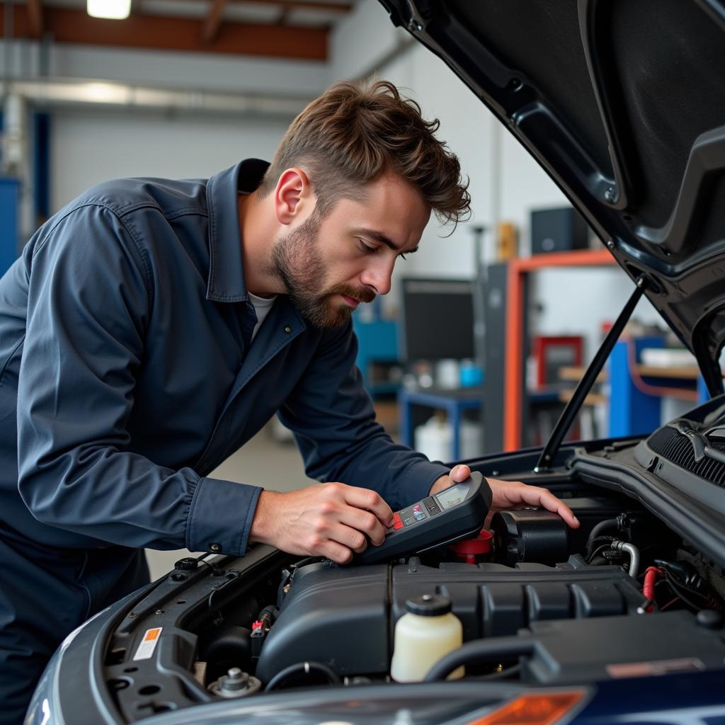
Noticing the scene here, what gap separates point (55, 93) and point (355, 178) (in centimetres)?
761

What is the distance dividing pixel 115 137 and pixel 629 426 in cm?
720

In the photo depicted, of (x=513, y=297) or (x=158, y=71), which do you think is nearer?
(x=513, y=297)

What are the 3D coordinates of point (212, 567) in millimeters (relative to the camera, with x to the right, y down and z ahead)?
(-231, 316, 1167)

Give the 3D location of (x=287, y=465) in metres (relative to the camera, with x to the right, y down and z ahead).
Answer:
(-0.54, 0.75, 5.52)

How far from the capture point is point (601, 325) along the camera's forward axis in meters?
4.53

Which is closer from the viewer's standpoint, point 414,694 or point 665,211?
point 414,694

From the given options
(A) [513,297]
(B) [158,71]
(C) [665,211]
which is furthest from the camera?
(B) [158,71]

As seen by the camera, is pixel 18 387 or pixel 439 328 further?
pixel 439 328

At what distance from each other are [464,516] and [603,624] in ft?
0.99

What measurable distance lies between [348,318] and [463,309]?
3.08 metres

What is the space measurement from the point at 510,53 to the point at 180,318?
2.22ft

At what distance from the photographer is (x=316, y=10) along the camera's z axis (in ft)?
26.6

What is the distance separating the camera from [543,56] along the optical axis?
1148mm

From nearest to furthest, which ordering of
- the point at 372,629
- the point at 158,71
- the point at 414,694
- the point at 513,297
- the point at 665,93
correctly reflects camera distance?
1. the point at 414,694
2. the point at 372,629
3. the point at 665,93
4. the point at 513,297
5. the point at 158,71

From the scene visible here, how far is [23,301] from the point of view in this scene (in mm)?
1211

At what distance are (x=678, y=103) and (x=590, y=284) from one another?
3.80 meters

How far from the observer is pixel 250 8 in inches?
314

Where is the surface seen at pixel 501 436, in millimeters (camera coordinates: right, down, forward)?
(715, 380, 3893)

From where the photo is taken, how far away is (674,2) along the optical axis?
84 cm

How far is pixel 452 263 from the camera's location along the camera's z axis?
22.3ft

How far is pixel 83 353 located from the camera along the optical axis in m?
1.05

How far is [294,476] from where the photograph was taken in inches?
200
